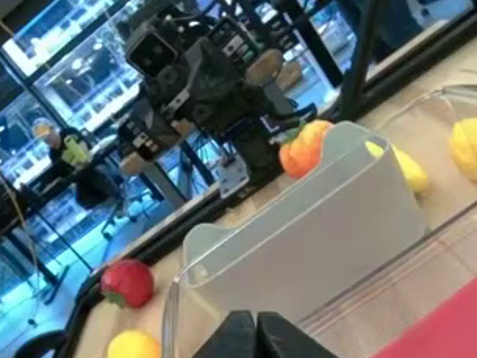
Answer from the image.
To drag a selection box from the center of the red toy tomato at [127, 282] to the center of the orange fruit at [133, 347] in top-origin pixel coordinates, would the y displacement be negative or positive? Positive.
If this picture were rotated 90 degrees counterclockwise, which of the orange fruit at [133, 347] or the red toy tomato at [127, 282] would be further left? The red toy tomato.
